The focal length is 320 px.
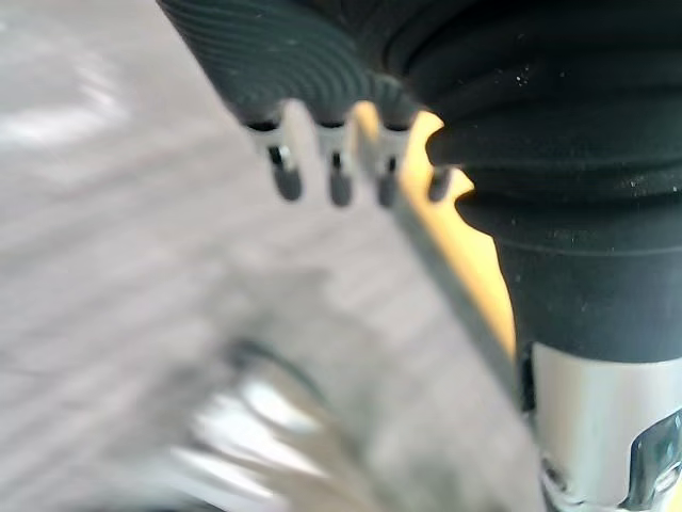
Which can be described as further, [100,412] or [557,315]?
[100,412]

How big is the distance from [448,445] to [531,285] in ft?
2.085

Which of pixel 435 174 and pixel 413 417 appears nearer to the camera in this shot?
pixel 435 174

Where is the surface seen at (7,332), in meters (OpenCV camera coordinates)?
(-0.491, 0.096, 0.456)

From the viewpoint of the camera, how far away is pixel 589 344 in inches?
2.79

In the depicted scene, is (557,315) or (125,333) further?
(125,333)

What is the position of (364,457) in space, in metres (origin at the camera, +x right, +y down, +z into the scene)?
(0.024, 0.328, 0.553)

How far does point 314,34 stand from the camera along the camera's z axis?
0.075m

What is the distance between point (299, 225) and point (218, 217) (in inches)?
5.83

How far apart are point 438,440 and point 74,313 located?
0.643 metres

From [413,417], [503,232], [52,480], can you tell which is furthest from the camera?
[413,417]

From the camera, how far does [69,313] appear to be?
0.485 metres

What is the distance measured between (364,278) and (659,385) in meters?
0.579

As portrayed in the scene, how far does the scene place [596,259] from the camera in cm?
6.4

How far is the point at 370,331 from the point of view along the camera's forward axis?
61.6cm

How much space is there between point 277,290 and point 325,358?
15.0 cm

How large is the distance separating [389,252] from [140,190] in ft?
1.556

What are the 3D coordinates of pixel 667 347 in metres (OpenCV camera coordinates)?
(0.061, 0.016, 0.062)

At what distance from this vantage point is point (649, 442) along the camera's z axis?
72mm

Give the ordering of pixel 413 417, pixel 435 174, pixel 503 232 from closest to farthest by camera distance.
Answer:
pixel 503 232
pixel 435 174
pixel 413 417

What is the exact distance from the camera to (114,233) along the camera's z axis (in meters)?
0.534

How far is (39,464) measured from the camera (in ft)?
1.400

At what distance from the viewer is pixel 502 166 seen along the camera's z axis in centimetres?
6.4
